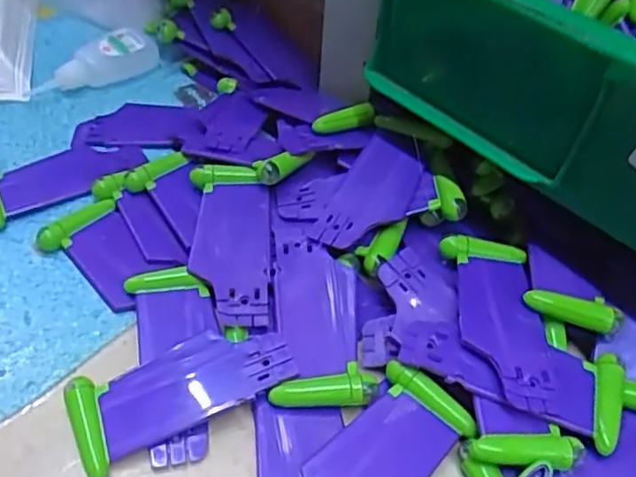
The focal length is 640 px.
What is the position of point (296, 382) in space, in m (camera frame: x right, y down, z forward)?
(-0.009, 0.060, 0.267)

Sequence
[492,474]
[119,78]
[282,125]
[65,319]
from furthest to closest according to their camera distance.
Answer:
[119,78] → [282,125] → [65,319] → [492,474]

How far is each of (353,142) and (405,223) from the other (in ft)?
0.18

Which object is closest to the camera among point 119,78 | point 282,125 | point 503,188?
point 503,188

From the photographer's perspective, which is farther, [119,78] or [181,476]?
[119,78]

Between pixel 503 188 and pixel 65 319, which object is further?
pixel 503 188

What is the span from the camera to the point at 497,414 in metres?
0.26

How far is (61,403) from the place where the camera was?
0.876ft

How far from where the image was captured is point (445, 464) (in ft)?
0.84

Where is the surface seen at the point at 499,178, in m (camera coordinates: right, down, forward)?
(0.092, -0.031, 0.326)

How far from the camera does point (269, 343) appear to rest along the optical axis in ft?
0.91

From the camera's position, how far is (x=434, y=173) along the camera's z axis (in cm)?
32.2

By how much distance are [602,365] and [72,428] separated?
222mm

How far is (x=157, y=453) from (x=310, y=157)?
0.533 feet

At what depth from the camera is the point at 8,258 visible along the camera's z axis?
31.8 cm

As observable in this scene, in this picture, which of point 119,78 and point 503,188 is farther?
point 119,78

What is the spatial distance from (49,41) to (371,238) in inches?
11.47

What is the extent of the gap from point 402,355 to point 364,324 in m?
0.03

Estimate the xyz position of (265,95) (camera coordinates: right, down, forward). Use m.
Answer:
(-0.032, -0.088, 0.394)

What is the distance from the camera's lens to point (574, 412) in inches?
9.94

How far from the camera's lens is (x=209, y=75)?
1.381ft

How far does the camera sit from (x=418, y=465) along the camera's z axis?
0.25 m
